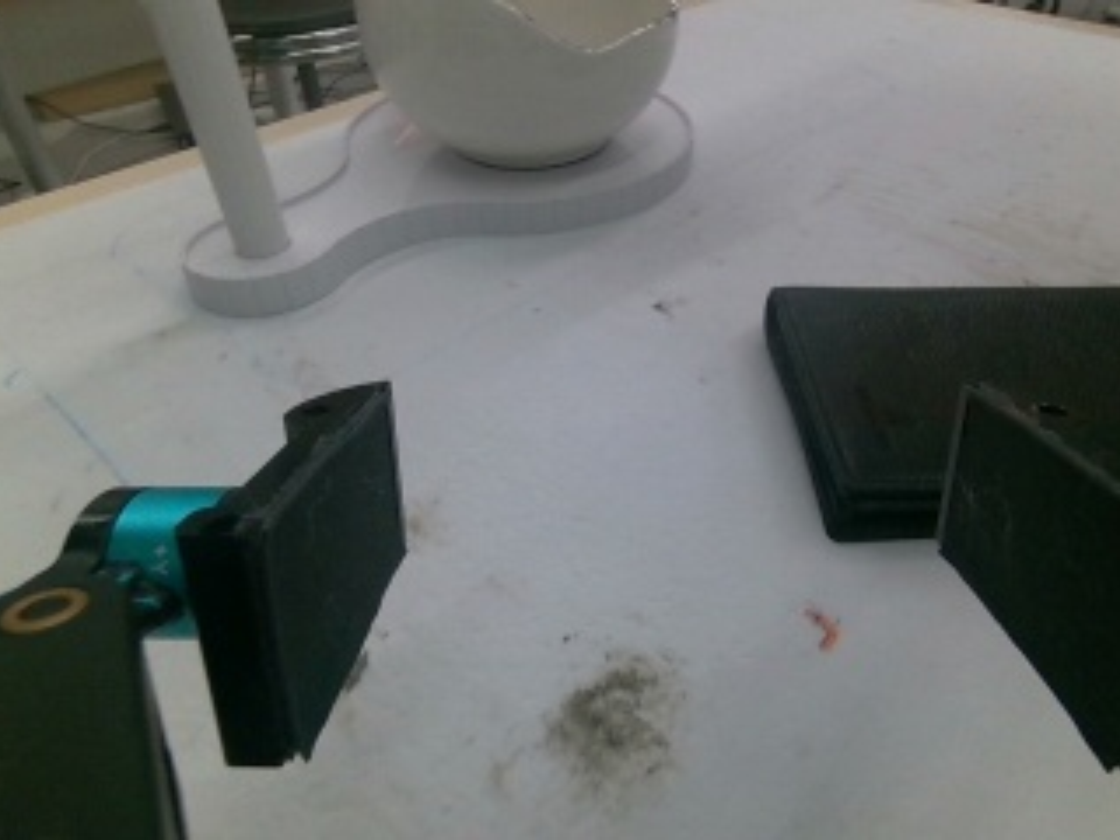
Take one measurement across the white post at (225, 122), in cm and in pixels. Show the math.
Real span ≈ 1.9 cm
Edges: (195, 133), (251, 113)
Span in the image = √((251 − 195)² + (133 − 113)²) = 59 px
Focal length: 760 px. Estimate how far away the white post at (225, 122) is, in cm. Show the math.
Depth = focal length × real span / span in the image = 760 × 1.9 / 59 = 24.5 cm
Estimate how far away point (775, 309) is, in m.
0.250
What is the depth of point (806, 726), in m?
0.162
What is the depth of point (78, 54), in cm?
145.6
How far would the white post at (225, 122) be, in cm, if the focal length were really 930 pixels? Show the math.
Depth = focal length × real span / span in the image = 930 × 1.9 / 59 = 29.9 cm
